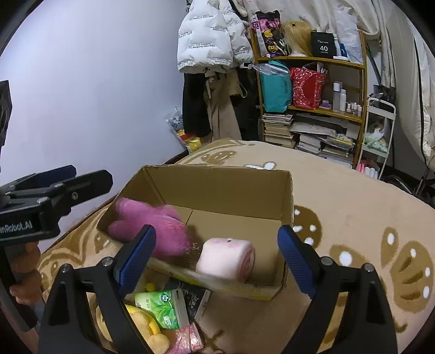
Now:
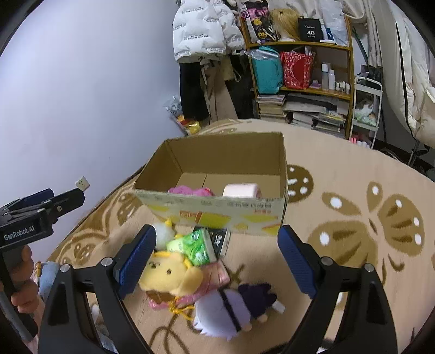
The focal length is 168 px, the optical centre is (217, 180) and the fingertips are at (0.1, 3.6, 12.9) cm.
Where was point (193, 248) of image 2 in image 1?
[161, 310]
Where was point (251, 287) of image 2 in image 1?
out of view
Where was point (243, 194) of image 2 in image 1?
[227, 258]
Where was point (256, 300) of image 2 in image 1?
out of view
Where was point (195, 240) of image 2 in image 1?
[164, 302]
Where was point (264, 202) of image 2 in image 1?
[252, 287]
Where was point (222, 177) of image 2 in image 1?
[210, 216]
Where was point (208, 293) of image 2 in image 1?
out of view
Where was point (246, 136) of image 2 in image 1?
[242, 172]
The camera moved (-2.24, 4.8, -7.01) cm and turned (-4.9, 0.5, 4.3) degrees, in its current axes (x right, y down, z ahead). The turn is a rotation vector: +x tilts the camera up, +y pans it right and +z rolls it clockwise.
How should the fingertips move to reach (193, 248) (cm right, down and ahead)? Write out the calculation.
Match in image 1: (161, 310)
Lens distortion: too large to triangulate
Depth by eye: about 23.5 cm
Right of the camera: about -3.6 cm
Down from the camera: about 10.1 cm
Offset = (right, down, depth) - fingertips = (-3.6, 10.1, 23.5) - (0.1, 3.6, 12.9) = (-3.7, 6.5, 10.6) cm
Would the fingertips close on that exact spot? no
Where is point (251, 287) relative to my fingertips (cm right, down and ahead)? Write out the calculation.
Match in image 1: out of view, so can't triangulate
Depth by eye: about 18.8 cm
Right of the camera: about 4.6 cm
Down from the camera: about 14.3 cm
Offset = (right, down, depth) - fingertips = (4.6, 14.3, 18.8) - (0.1, 3.6, 12.9) = (4.5, 10.7, 5.9) cm
Would the fingertips close on that exact spot? no
